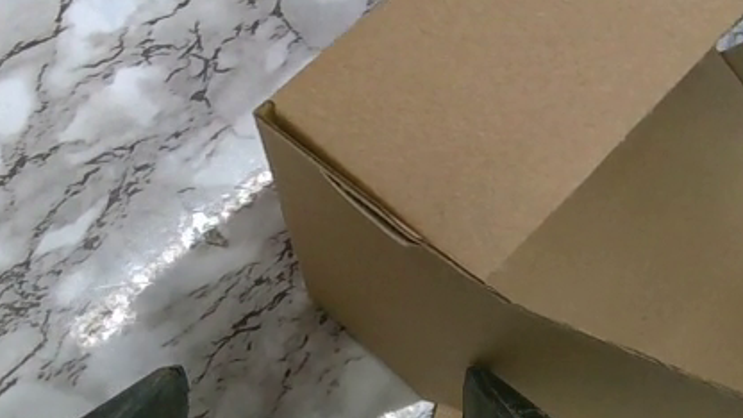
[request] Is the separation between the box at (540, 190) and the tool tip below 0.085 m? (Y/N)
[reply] Y
